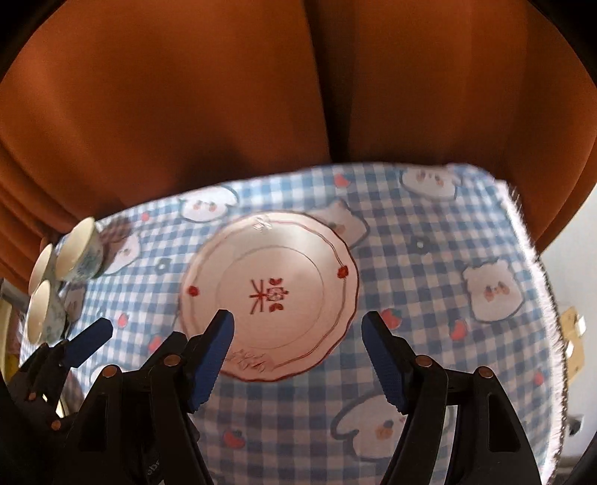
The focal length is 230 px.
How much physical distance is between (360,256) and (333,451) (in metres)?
0.20

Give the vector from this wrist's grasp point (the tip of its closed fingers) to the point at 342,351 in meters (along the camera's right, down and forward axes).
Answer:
(0.040, 0.050, 0.066)

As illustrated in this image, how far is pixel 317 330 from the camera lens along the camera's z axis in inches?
7.49

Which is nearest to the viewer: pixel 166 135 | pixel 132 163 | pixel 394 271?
pixel 394 271

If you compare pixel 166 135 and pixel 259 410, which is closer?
pixel 259 410

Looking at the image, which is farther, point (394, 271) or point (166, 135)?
point (166, 135)

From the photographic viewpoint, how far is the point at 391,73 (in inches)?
7.35

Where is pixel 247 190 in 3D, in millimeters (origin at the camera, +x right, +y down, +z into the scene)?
(-71, -94, 313)

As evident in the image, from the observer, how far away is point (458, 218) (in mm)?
250

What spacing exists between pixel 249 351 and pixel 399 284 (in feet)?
0.53

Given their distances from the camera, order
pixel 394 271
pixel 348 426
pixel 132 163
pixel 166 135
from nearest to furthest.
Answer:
pixel 348 426 → pixel 394 271 → pixel 166 135 → pixel 132 163

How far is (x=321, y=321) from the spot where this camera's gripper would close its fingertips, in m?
0.07

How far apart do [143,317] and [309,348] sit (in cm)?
21.6

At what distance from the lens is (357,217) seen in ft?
0.89

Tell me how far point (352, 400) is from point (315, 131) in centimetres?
30.2

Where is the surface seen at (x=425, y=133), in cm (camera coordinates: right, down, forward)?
(18.4, -17.6, 25.7)

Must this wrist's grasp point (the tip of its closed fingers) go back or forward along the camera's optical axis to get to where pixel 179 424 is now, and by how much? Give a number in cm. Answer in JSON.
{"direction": "back", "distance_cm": 8.6}

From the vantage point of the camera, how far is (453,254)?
0.741ft

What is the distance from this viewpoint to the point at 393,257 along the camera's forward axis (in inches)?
9.31

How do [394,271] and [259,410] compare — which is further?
[394,271]

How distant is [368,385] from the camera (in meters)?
0.17

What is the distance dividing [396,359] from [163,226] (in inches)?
14.12

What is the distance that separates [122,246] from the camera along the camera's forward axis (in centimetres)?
31.5

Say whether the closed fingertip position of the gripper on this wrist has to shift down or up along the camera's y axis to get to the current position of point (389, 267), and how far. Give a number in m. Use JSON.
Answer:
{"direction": "up", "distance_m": 0.024}

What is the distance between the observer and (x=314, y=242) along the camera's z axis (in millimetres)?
232

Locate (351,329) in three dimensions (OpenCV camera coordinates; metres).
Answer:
(0.051, 0.068, 0.204)

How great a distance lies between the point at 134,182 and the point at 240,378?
364mm
